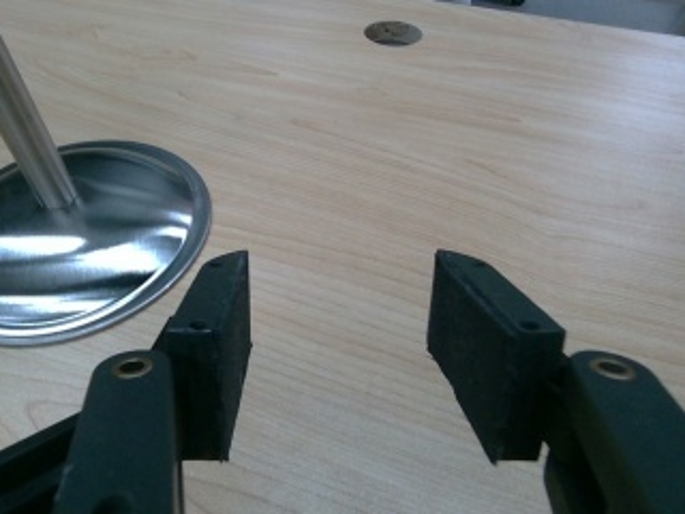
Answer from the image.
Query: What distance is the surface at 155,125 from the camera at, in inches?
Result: 11.8 in
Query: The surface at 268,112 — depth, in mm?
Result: 315 mm
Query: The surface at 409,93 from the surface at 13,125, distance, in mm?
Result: 250 mm
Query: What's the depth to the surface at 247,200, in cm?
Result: 25.7 cm
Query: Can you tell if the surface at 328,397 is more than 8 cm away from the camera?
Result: yes
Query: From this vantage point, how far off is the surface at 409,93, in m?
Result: 0.339 m
